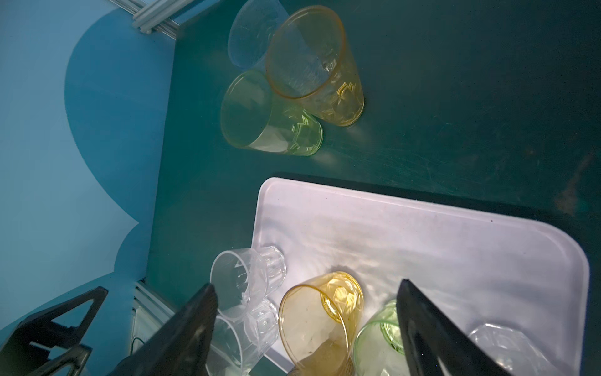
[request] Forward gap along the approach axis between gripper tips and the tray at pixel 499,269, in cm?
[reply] 8.5cm.
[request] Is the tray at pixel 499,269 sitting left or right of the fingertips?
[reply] Right.
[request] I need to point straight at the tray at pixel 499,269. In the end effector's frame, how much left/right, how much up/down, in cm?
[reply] Right 19.9cm, down 8.9cm.
